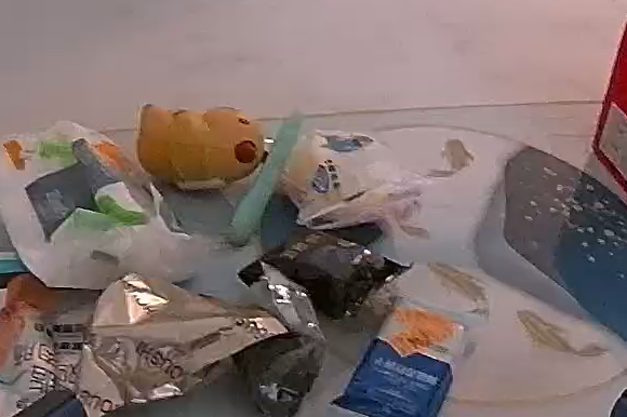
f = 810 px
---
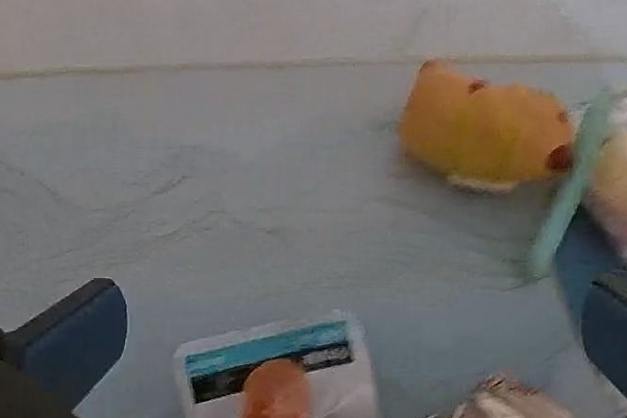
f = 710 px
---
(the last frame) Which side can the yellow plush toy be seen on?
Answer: right
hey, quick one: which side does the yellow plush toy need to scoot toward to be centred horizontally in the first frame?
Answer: right
